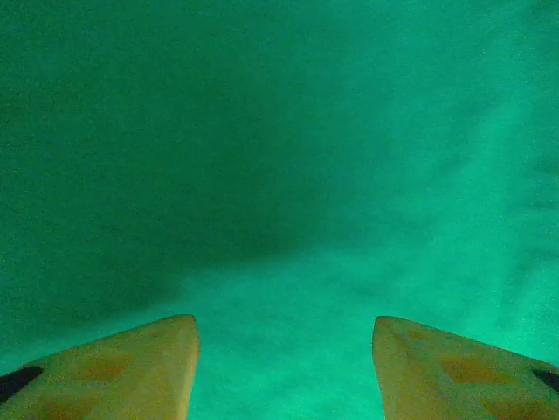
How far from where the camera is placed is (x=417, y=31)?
102 millimetres

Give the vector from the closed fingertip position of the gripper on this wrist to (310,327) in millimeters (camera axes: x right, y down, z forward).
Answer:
(10, 9, 30)

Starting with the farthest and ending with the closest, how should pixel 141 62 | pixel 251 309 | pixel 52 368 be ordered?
pixel 251 309, pixel 141 62, pixel 52 368

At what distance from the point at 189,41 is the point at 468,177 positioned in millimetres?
105

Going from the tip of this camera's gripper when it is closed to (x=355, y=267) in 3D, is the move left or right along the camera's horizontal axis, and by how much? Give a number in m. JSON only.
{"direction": "right", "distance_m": 0.026}

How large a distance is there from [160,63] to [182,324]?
0.066 metres

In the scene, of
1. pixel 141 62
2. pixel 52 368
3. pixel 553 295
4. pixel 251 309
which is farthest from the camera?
pixel 553 295

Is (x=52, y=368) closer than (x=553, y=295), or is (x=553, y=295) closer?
(x=52, y=368)

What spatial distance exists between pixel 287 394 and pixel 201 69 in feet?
0.384

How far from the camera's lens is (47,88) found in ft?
0.270

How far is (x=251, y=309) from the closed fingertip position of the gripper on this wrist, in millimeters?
23

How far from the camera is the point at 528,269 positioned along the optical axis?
0.151 meters

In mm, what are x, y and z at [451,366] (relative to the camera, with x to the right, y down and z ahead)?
(36, 33, 70)

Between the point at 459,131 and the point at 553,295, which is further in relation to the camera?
the point at 553,295

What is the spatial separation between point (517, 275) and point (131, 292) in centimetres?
15.8

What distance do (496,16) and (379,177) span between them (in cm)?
6.4

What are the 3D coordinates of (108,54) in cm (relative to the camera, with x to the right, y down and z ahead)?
(-4.2, -3.8, 8.3)

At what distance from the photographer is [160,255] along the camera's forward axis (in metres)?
0.100

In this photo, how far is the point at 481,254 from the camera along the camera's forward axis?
139mm

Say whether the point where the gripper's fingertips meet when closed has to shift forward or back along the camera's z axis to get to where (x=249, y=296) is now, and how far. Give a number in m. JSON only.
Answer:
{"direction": "forward", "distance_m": 0.019}

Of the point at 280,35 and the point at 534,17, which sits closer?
the point at 280,35

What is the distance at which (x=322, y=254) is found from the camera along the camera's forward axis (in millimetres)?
117

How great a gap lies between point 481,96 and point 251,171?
85 millimetres

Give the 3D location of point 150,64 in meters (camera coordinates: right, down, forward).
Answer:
(-0.033, -0.037, 0.087)

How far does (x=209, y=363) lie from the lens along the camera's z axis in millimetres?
114

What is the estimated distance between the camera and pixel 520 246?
5.70 inches

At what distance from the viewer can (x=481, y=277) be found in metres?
0.143
